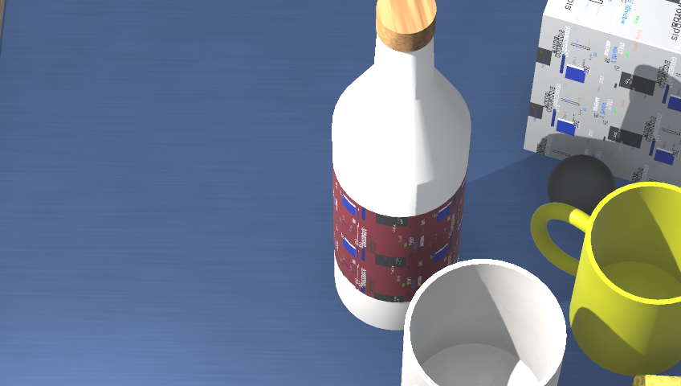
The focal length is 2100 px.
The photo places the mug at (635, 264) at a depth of 4.3 feet.
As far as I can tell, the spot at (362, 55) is 4.5 feet from the camera.
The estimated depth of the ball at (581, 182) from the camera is 4.2 feet.
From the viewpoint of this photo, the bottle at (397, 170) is 3.7 feet away.
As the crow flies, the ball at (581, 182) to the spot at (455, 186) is 0.5 feet.
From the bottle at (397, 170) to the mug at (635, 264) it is 0.8 feet.
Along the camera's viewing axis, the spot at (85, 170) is 4.4 feet out.
